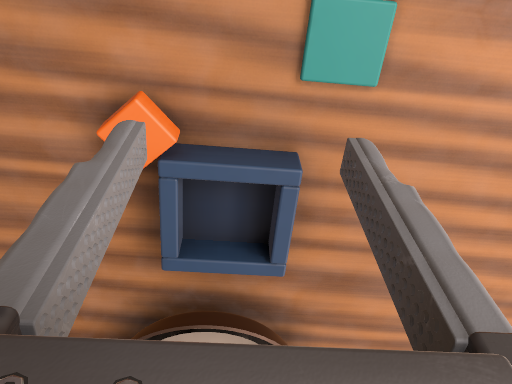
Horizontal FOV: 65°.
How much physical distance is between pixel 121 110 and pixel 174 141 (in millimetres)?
49

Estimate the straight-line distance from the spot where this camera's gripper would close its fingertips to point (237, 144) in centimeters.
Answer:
22.6

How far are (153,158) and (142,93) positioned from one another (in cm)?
5.6

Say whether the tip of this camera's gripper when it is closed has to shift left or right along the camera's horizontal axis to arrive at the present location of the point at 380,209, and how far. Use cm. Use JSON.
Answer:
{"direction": "right", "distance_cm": 4.2}

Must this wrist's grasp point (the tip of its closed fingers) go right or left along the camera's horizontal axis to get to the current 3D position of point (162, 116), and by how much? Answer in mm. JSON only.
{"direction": "left", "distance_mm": 77}

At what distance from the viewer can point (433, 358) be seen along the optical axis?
0.06 metres

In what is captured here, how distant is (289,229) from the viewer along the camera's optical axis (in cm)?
39.6

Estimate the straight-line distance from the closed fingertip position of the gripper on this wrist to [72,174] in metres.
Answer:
0.07

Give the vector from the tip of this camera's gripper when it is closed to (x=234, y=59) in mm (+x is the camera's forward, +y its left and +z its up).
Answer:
(182, 15, 96)

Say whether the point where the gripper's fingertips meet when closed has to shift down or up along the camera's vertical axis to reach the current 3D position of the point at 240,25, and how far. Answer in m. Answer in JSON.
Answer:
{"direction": "up", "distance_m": 0.120}

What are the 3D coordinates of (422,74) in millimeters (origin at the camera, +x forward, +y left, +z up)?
(361, -148, 105)

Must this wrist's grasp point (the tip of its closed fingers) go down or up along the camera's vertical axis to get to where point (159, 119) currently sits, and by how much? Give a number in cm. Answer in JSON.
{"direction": "up", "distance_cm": 4.3}

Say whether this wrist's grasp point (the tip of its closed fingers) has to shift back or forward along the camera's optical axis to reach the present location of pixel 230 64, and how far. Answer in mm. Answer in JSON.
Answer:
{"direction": "forward", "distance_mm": 185}

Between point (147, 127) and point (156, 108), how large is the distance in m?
0.02

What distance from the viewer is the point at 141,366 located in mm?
58

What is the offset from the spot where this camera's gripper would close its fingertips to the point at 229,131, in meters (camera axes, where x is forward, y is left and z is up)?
(0.217, 0.021, 0.039)

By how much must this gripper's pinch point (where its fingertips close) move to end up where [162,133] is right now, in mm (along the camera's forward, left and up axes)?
(177, 76, 32)

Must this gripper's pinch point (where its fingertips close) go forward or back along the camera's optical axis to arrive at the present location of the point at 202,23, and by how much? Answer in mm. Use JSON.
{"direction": "forward", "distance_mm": 167}

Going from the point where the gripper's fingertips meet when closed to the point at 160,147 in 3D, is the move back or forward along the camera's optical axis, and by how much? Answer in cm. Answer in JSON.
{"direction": "forward", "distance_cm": 18.3}

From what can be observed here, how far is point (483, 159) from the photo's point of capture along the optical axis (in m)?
0.41
